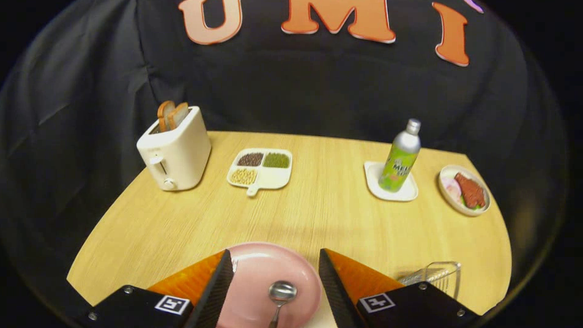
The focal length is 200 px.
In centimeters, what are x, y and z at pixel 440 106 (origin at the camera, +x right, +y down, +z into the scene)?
(55.9, -25.1, 56.0)

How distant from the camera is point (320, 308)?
0.774 ft

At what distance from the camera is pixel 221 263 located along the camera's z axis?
0.112 metres

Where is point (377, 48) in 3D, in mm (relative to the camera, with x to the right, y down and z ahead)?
(282, -421, 493)

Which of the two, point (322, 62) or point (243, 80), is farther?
point (243, 80)

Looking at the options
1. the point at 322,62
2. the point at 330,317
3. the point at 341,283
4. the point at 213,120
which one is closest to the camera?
the point at 341,283

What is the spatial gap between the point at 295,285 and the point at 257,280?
0.064m

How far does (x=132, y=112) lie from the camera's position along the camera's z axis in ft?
2.228

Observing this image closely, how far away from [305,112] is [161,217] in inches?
24.02

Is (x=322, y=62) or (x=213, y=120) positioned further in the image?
(x=213, y=120)

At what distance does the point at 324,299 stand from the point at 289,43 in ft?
2.507

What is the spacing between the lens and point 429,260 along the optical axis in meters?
0.283

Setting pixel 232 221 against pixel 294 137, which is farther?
pixel 294 137

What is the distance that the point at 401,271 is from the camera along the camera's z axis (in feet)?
0.912

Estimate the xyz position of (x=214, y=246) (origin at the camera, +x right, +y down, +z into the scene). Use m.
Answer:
(-0.148, 0.185, 0.338)

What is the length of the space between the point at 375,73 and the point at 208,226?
2.274ft

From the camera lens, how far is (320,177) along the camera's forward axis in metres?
0.519

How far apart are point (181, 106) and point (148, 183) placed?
28.4 cm

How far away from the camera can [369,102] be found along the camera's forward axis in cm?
63.5

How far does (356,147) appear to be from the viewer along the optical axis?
640 mm

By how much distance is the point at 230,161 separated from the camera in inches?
23.00

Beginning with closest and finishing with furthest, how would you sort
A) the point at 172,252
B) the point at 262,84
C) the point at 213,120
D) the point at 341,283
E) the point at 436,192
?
the point at 341,283 → the point at 172,252 → the point at 436,192 → the point at 262,84 → the point at 213,120

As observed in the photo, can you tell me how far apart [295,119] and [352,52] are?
1.170 ft
